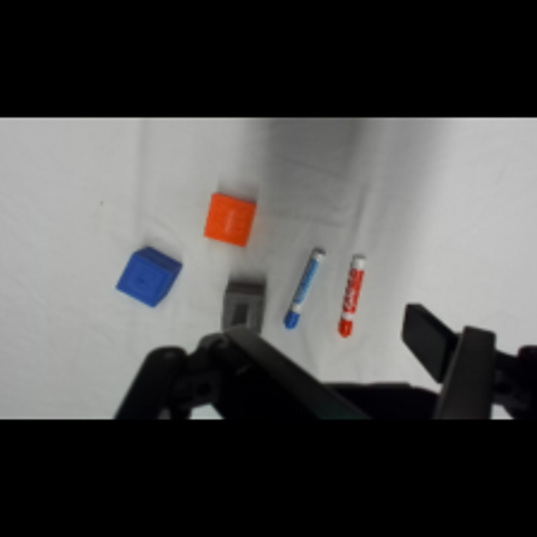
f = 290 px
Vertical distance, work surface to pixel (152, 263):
4.7 cm.
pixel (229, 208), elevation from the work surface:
4.9 cm.
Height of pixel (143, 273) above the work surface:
4.9 cm.
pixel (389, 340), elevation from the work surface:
0.0 cm.
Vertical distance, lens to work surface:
41.6 cm.
